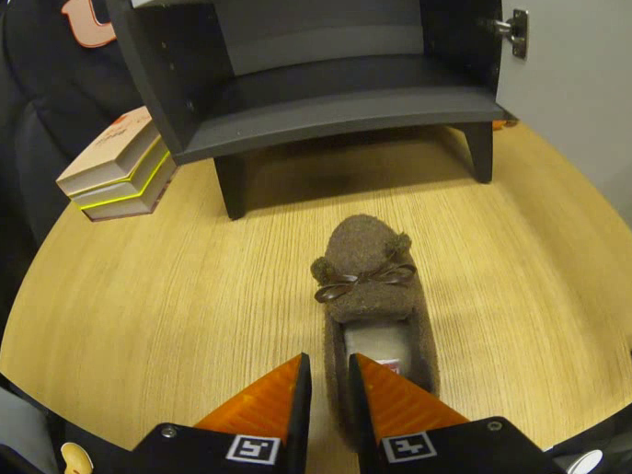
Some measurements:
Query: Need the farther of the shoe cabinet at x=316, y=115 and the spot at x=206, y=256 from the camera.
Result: The spot at x=206, y=256
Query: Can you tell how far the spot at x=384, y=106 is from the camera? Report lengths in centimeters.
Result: 25.3 cm
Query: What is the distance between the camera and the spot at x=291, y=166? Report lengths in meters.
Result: 0.404 m
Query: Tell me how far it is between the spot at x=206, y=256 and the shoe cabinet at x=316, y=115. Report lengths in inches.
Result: 7.9 in
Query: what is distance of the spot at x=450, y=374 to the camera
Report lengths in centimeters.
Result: 18.4 cm
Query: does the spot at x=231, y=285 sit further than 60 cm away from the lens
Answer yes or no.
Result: No
